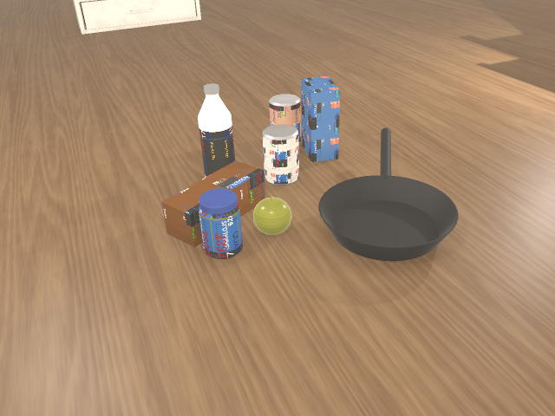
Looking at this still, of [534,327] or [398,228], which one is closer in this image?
[534,327]

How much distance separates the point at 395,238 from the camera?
895 millimetres

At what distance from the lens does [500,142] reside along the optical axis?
47.88 inches

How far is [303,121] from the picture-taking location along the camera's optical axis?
119.3cm

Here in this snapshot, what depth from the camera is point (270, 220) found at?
34.92 inches

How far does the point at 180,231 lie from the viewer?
0.908 metres

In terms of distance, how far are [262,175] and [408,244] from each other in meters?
0.305

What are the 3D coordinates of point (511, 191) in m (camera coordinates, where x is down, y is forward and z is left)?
(-0.034, 1.025, -0.465)

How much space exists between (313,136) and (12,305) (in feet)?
2.194

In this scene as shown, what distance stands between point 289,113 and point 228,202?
0.435 meters

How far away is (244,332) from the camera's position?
2.376ft

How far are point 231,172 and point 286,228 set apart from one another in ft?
0.537

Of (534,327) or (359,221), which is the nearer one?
(534,327)

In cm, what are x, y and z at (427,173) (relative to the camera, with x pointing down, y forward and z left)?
(-7.3, 109.9, -31.9)

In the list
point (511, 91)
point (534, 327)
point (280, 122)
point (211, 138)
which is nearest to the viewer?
point (534, 327)

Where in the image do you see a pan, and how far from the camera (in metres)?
(388, 213), 0.964 metres

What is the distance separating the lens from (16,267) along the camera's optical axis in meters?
0.873

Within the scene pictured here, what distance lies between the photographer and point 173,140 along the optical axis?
4.255 ft

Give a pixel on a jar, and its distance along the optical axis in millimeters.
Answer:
[220,224], 826 millimeters
